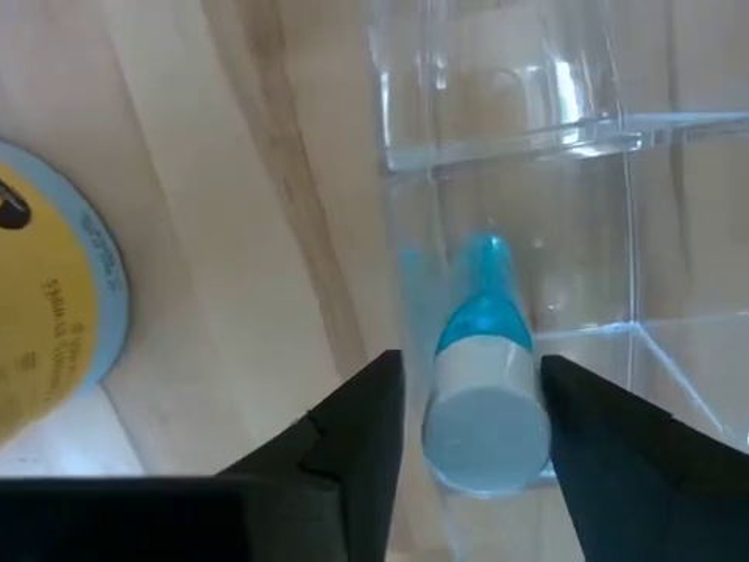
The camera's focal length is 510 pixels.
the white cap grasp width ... 2 cm
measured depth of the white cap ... 8 cm
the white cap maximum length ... 3 cm
